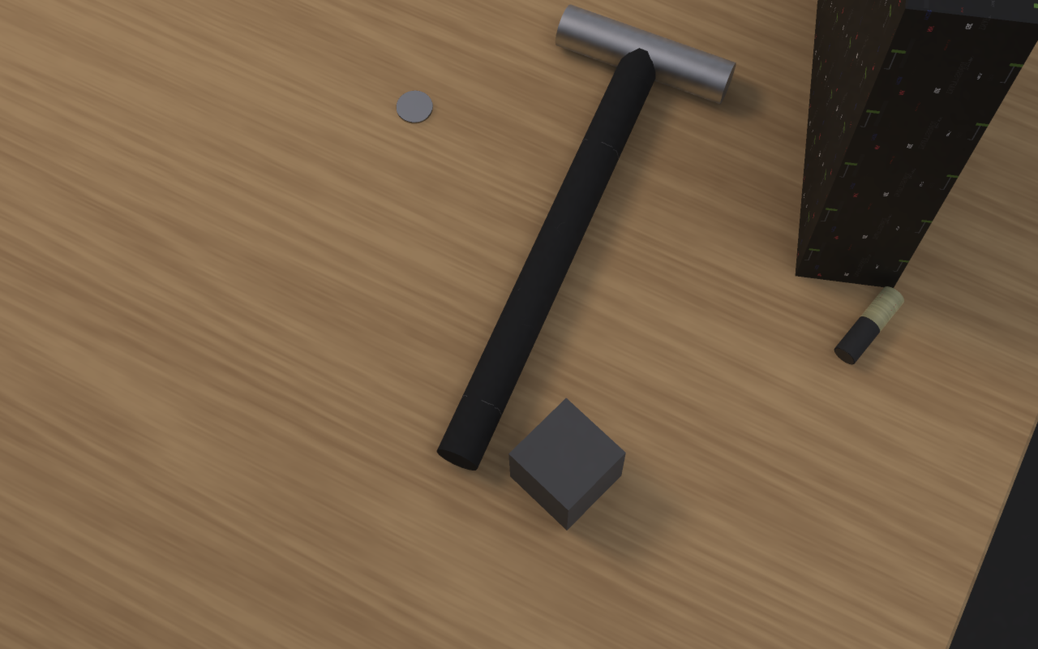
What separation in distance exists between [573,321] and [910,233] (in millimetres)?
196

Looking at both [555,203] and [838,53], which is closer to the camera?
[838,53]

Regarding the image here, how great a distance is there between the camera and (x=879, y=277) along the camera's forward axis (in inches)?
32.23

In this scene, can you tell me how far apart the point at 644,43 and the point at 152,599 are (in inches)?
17.15

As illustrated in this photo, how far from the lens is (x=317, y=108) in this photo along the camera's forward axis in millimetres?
882

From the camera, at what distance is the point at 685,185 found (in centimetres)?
85.9

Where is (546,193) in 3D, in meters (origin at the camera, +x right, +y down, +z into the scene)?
(0.017, -0.080, 0.858)

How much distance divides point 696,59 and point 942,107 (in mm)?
240

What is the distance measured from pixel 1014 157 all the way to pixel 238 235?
474 mm

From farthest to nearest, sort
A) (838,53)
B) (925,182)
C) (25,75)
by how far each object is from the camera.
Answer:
(25,75) → (838,53) → (925,182)

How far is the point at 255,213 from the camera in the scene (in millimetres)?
855

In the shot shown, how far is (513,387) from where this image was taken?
2.611 feet

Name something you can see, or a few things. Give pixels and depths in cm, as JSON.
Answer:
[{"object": "battery", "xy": [868, 325], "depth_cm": 80.7}, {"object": "hammer", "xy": [574, 206], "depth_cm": 82.6}]

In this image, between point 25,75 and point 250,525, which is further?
point 25,75

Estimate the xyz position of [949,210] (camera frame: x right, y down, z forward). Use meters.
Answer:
(0.259, -0.069, 0.850)

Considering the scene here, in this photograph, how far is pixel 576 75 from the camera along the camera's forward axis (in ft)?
2.915

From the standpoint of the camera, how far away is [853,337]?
0.805m

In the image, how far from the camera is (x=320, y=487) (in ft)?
2.594
